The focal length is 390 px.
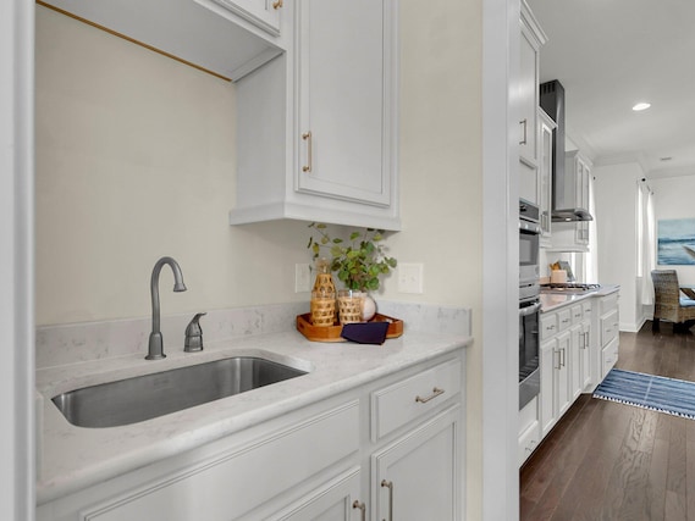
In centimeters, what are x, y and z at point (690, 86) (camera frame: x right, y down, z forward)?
(344, -175, 388)

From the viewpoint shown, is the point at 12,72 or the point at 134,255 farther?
the point at 134,255

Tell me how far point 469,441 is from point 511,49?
1.44 m

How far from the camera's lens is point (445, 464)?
54.0 inches

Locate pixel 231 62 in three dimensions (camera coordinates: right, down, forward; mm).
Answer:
(-394, -672, 1321)

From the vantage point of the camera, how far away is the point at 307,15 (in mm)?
1281

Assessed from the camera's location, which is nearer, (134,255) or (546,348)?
(134,255)

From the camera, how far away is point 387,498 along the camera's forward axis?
1.11 meters

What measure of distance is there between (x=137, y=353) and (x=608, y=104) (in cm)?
515

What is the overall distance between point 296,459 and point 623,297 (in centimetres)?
693

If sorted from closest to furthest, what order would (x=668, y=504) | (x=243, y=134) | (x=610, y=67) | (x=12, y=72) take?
(x=12, y=72), (x=243, y=134), (x=668, y=504), (x=610, y=67)

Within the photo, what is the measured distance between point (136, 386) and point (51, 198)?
56 centimetres

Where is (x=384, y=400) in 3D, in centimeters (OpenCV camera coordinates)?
(10, 40, 110)

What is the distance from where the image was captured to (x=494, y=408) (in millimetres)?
1408

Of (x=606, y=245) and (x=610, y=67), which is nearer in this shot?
(x=610, y=67)

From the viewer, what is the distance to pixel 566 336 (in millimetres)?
2739

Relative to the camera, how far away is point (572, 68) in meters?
3.50

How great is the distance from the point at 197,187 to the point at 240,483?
96cm

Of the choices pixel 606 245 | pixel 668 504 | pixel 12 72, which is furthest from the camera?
pixel 606 245

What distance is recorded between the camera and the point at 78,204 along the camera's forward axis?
1.09 meters

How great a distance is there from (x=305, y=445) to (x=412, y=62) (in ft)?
4.93

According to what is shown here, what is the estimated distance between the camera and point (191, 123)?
1.34m

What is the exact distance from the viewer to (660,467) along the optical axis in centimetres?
225
